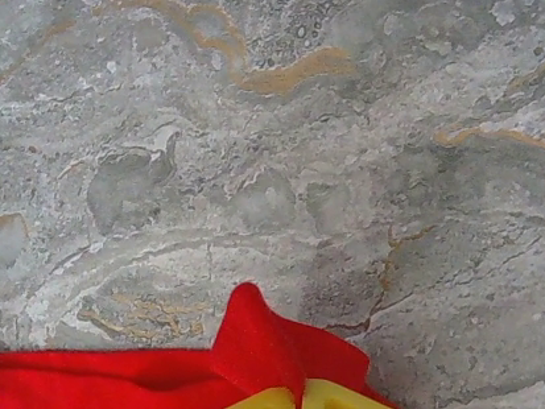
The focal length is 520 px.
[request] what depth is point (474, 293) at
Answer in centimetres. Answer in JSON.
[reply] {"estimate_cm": 12.8}
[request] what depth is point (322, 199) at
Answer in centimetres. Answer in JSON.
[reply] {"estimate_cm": 13.8}
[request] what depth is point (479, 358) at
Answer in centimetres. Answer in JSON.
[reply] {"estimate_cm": 12.8}
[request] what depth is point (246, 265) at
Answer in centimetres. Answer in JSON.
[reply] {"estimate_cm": 14.4}
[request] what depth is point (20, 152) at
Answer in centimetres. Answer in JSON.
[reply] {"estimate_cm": 16.3}
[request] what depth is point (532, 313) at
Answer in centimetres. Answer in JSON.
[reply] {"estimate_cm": 12.4}
